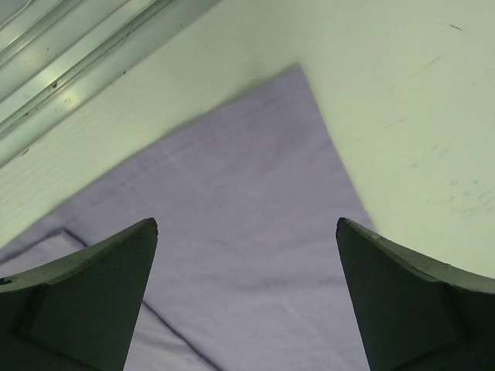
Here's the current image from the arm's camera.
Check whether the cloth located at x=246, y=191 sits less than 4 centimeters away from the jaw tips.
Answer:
No.
